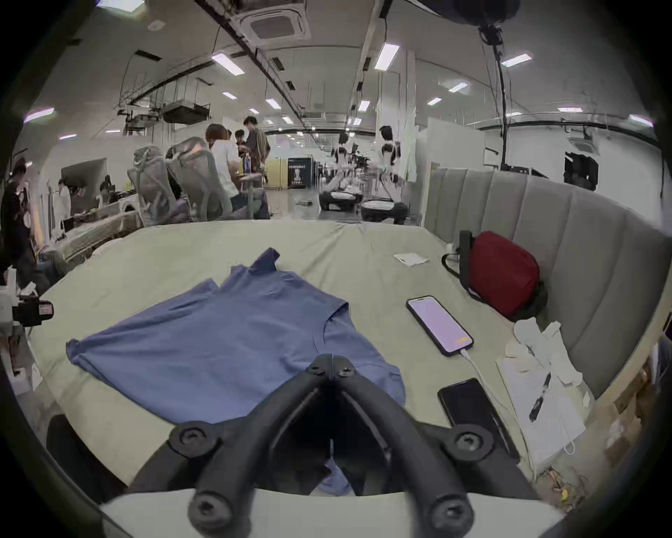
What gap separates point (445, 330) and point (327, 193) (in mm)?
3653

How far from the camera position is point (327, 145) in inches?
249.05

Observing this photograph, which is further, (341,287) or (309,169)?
(309,169)

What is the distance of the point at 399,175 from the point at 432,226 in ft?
7.832

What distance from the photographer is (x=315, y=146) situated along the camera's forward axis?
638.6cm

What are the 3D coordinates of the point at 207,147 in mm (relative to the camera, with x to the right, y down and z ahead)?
(-780, -734, 891)

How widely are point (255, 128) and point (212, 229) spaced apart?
7.465ft

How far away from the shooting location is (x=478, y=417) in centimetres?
17.4

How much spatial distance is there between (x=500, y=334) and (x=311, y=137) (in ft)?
25.791

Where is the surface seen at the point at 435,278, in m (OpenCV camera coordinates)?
(0.285, 0.027, 0.527)

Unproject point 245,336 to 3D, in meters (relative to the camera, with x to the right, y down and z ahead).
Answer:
(-0.156, 0.116, 0.307)

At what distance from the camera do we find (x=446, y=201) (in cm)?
79.1

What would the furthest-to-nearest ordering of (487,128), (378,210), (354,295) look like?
(487,128)
(378,210)
(354,295)

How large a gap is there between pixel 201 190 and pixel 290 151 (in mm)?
6529

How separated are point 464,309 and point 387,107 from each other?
6012 millimetres

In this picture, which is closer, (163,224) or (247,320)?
(247,320)

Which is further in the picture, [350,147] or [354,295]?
[350,147]

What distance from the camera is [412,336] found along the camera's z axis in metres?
0.337

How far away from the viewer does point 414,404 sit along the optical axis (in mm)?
218

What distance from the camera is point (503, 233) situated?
0.466m

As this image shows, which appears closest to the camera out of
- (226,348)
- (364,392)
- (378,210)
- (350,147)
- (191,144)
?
(364,392)

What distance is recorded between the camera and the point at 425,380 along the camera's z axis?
0.821ft

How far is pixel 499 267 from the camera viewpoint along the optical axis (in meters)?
0.386
